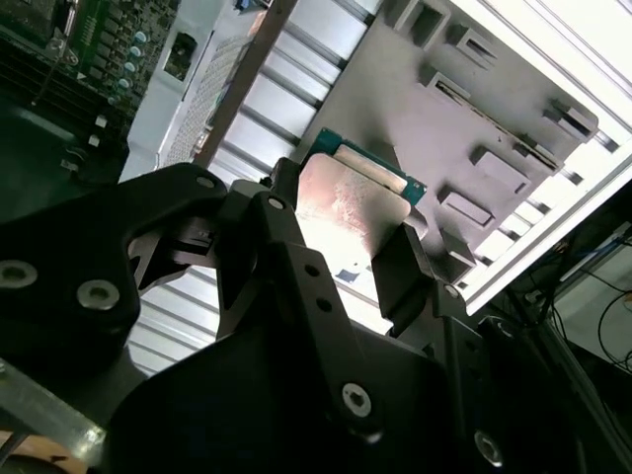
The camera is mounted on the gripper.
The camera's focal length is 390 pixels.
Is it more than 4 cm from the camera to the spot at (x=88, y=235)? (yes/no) yes
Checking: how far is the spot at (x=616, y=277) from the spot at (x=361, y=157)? 152.3 cm
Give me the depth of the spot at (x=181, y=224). 10.0 cm
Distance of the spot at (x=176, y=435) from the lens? 5.5 cm
